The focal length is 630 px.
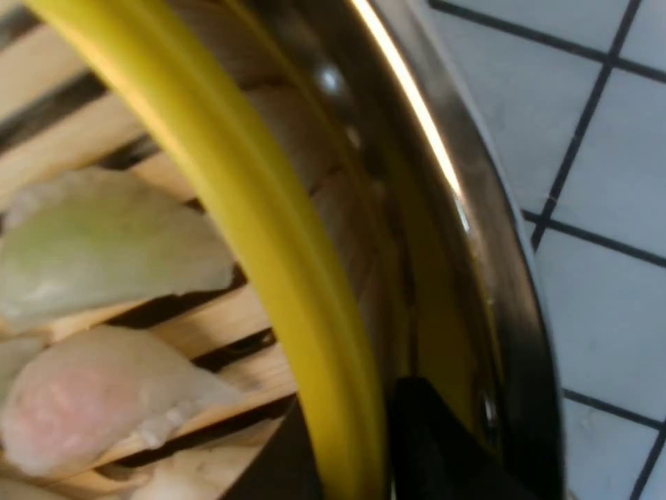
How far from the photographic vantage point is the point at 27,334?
104mm

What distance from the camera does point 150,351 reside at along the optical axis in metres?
0.10

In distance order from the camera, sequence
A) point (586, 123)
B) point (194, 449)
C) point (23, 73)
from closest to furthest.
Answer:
1. point (23, 73)
2. point (194, 449)
3. point (586, 123)

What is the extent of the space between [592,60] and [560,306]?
0.06 metres

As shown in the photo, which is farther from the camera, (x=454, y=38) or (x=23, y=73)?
(x=454, y=38)

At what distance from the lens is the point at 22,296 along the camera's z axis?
3.76 inches

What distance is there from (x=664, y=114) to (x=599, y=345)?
5.3 centimetres

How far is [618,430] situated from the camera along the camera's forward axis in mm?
148

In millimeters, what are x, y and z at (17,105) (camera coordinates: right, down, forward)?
(-44, -20, 89)

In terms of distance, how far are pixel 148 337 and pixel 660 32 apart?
0.12 metres

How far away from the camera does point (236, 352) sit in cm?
10.6

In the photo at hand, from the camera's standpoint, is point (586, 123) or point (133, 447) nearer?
point (133, 447)

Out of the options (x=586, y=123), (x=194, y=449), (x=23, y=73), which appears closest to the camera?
(x=23, y=73)

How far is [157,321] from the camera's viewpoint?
0.10 m

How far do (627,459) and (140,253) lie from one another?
4.86 inches

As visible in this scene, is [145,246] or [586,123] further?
[586,123]

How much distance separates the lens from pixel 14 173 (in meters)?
0.09

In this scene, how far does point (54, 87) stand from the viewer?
8.8 centimetres

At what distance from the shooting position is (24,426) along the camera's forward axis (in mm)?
102

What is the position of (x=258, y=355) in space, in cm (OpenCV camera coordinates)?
(-1.3, 1.8, 10.6)

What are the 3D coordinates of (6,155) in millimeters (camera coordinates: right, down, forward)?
(-47, -14, 92)

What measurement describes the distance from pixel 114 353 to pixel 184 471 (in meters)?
0.03
